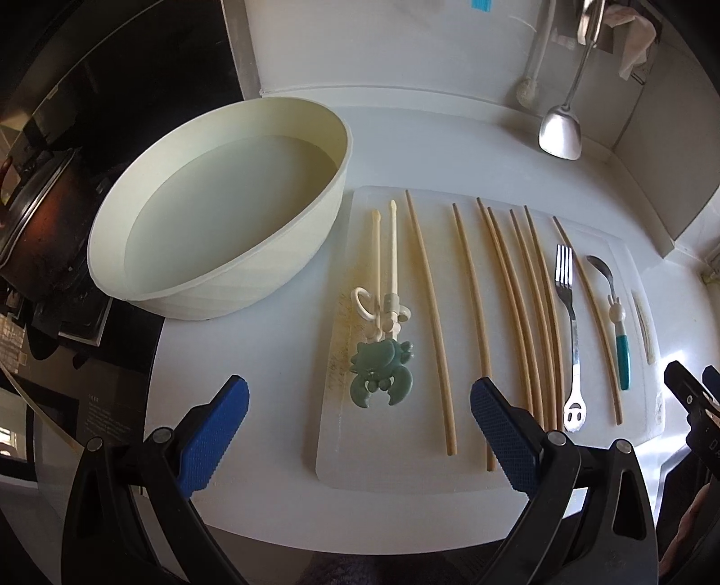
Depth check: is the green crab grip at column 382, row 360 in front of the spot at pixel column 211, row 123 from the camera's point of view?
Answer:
Yes.
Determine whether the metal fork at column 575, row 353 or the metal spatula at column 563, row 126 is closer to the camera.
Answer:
That's the metal fork.
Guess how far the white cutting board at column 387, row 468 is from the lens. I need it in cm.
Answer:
16.1 cm.
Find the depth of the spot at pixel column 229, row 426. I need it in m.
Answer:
It's 0.085 m away.
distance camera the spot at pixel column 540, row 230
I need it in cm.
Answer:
About 25.1 cm from the camera.
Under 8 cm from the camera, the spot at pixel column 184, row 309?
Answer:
No.
